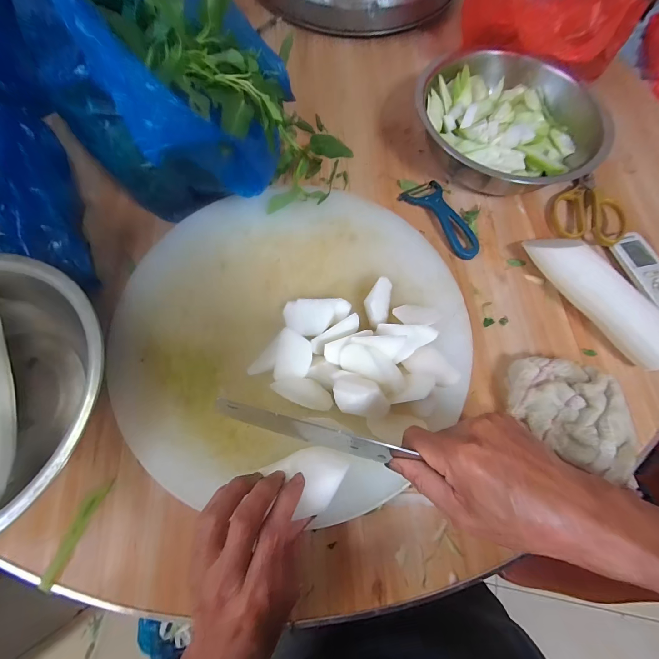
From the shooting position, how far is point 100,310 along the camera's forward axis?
38.8 centimetres

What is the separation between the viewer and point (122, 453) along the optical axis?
1.141 feet

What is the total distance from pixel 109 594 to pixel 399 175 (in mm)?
630

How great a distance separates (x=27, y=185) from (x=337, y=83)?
1.639ft

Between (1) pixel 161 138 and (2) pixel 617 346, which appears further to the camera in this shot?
(2) pixel 617 346

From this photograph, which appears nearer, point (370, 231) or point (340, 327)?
point (340, 327)

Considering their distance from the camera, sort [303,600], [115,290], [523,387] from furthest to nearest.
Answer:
[115,290] > [523,387] > [303,600]

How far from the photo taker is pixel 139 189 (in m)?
0.383

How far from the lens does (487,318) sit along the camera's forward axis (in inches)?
16.34

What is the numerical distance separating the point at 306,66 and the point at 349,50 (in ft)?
0.300

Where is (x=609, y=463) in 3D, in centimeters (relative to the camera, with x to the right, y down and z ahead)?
(28.2, 13.5, 31.3)

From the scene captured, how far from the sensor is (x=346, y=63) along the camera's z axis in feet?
1.881

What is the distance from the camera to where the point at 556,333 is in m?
0.410

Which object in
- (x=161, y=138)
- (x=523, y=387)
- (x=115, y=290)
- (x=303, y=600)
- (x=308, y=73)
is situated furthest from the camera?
(x=308, y=73)

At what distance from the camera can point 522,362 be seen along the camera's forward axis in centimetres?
37.7

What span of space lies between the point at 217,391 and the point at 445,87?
1.827 ft

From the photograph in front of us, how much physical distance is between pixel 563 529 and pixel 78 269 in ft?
1.737

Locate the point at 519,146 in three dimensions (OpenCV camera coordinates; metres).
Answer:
(0.273, -0.262, 0.447)

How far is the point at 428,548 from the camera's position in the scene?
0.326 meters

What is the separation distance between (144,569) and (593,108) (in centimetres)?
80.7

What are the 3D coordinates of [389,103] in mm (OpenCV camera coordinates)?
(105, -394, 543)

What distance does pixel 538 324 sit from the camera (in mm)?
416
